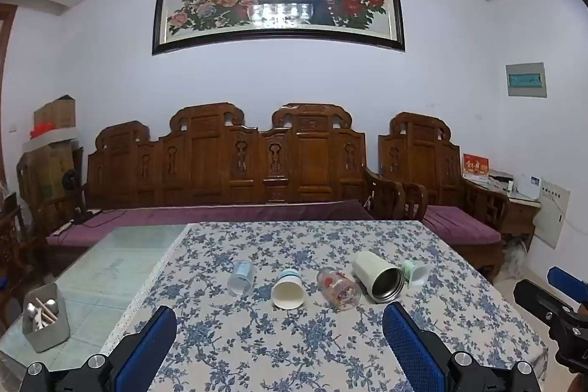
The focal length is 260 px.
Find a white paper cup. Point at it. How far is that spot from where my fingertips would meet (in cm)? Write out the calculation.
Where the fingertips would meet: pixel (280, 300), depth ≈ 13.1 cm
White paper cup: pixel (289, 293), depth ≈ 53.3 cm
Forward = object depth - fingertip depth = 53.3 - 13.1 = 40.2 cm
Right of the fingertips ≈ 1.8 cm
Down from the fingertips ≈ 9.2 cm
Distance = √(forward² + right² + down²) = √(40.2² + 1.8² + 9.2²) = 41.3 cm
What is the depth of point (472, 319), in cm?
44.8
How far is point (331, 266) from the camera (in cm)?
70.4
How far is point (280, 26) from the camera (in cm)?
130.0
